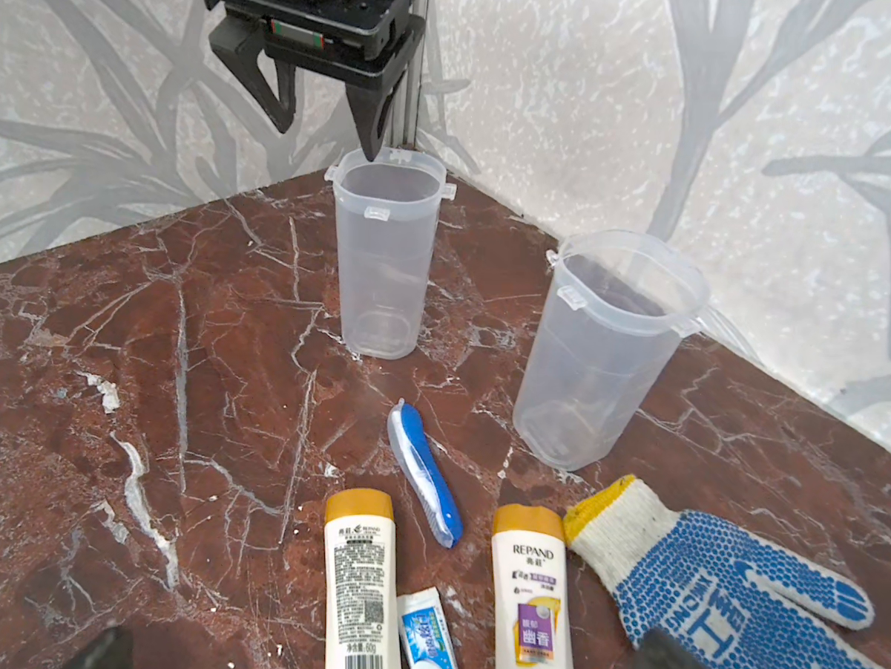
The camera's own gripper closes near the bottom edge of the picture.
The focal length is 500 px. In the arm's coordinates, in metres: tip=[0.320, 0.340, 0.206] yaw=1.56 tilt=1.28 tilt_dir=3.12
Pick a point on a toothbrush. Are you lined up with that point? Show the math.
Toothbrush: pixel (406, 427)
Where the gripper would land, going straight down: below the image
Offset right in the image: about 0.023 m
Offset up in the image: about 0.197 m
Image right, in the arm's axes = (cos(yaw), sin(yaw)) = (cos(1.56), sin(1.56)) = (0.011, 1.000)
Image up, in the arm's axes = (-sin(yaw), cos(yaw)) = (-1.000, 0.011)
Move = offset right * image right + offset up * image up = 0.023 * (0.011, 1.000) + 0.197 * (-1.000, 0.011) = (-0.197, 0.025) m
New position = tip + move = (0.320, 0.340) + (-0.197, 0.025) = (0.123, 0.365) m
Distance to move = sqrt((-0.197)^2 + 0.025^2) = 0.199 m
Lined up (within 0.02 m)? 0.199 >= 0.02, so no
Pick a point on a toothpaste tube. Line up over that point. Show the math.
Toothpaste tube: pixel (426, 641)
Where the gripper would land, going straight down: below the image
Offset right in the image: about 0.030 m
Offset up in the image: about 0.067 m
Image right, in the arm's axes = (cos(yaw), sin(yaw)) = (cos(1.56), sin(1.56)) = (0.011, 1.000)
Image up, in the arm's axes = (-sin(yaw), cos(yaw)) = (-1.000, 0.011)
Move = offset right * image right + offset up * image up = 0.030 * (0.011, 1.000) + 0.067 * (-1.000, 0.011) = (-0.067, 0.031) m
New position = tip + move = (0.320, 0.340) + (-0.067, 0.031) = (0.253, 0.371) m
Distance to move = sqrt((-0.067)^2 + 0.031^2) = 0.074 m
Lined up before the move (within 0.02 m)? 0.074 >= 0.02, so no
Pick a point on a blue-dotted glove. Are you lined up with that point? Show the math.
Blue-dotted glove: pixel (694, 578)
Where the gripper would land, going straight down: below the image
Offset right in the image: about 0.196 m
Offset up in the image: about 0.104 m
Image right, in the arm's axes = (cos(yaw), sin(yaw)) = (cos(1.56), sin(1.56)) = (0.011, 1.000)
Image up, in the arm's axes = (-sin(yaw), cos(yaw)) = (-1.000, 0.011)
Move = offset right * image right + offset up * image up = 0.196 * (0.011, 1.000) + 0.104 * (-1.000, 0.011) = (-0.102, 0.197) m
New position = tip + move = (0.320, 0.340) + (-0.102, 0.197) = (0.218, 0.537) m
Distance to move = sqrt((-0.102)^2 + 0.197^2) = 0.222 m
Lined up (within 0.02 m)? 0.222 >= 0.02, so no
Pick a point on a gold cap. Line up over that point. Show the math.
Gold cap: pixel (515, 517)
Where the gripper would land, going straight down: below the image
Offset right in the image: about 0.089 m
Offset up in the image: about 0.131 m
Image right, in the arm's axes = (cos(yaw), sin(yaw)) = (cos(1.56), sin(1.56)) = (0.011, 1.000)
Image up, in the arm's axes = (-sin(yaw), cos(yaw)) = (-1.000, 0.011)
Move = offset right * image right + offset up * image up = 0.089 * (0.011, 1.000) + 0.131 * (-1.000, 0.011) = (-0.130, 0.090) m
New position = tip + move = (0.320, 0.340) + (-0.130, 0.090) = (0.190, 0.430) m
Distance to move = sqrt((-0.130)^2 + 0.090^2) = 0.158 m
Lined up before the move (within 0.02 m)? 0.158 >= 0.02, so no
